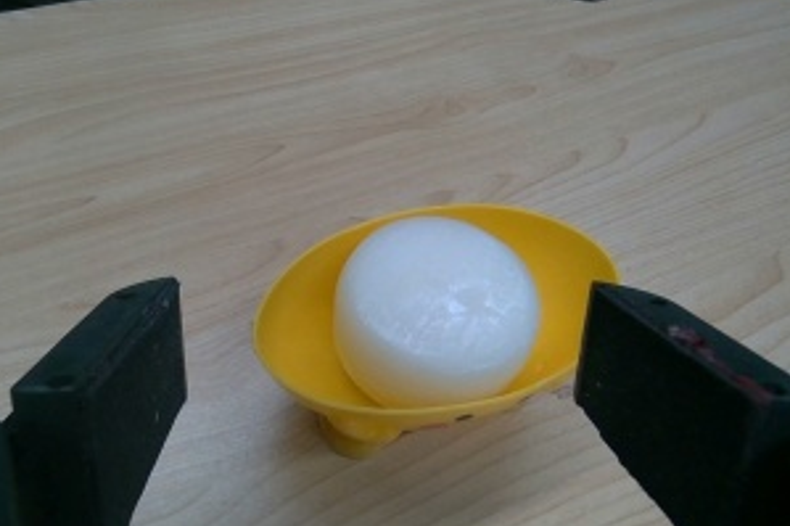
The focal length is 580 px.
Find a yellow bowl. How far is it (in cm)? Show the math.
Location: (569, 263)
Endpoints: (271, 370), (610, 257)
Size in pixels = √((610 − 271)² + (370 − 257)²) = 357 px
True size ≈ 12.4 cm
Depth = focal length × true size / size in pixels = 580 × 12.4 / 357 = 20.1 cm
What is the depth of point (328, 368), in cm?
19.4
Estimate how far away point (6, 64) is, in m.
0.328
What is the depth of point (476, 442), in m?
0.218
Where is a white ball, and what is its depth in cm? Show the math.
Location: (434, 318)
Endpoints: (336, 311), (537, 311)
Size in pixels = 537 − 336 = 201 px
True size ≈ 6.2 cm
Depth = focal length × true size / size in pixels = 580 × 6.2 / 201 = 17.9 cm
